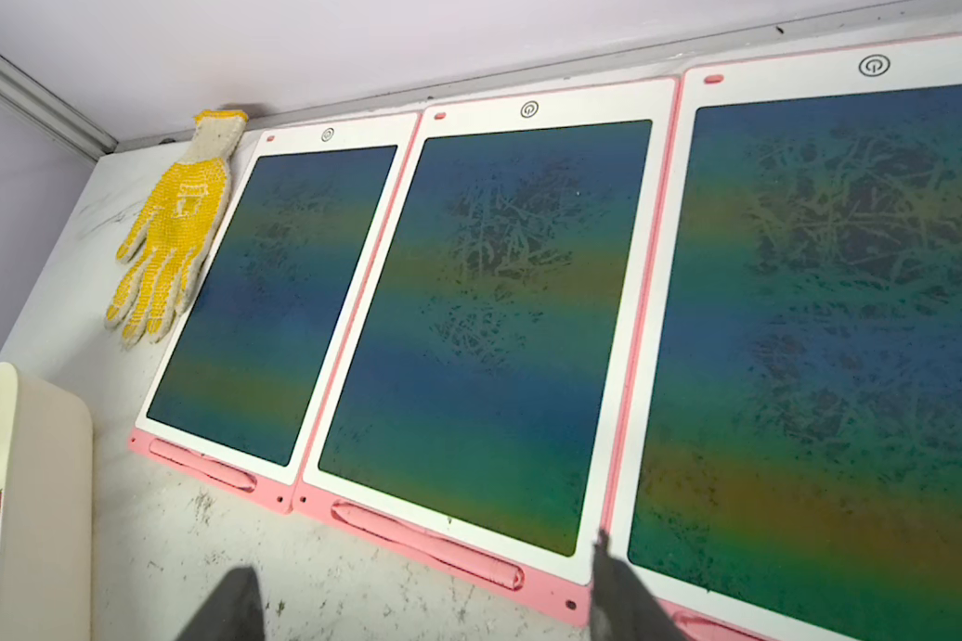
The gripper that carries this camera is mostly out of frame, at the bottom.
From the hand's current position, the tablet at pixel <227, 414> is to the left.
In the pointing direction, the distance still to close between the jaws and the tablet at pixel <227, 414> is 0.293 m.
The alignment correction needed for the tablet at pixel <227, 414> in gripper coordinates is 0.141 m left and 0.220 m down.
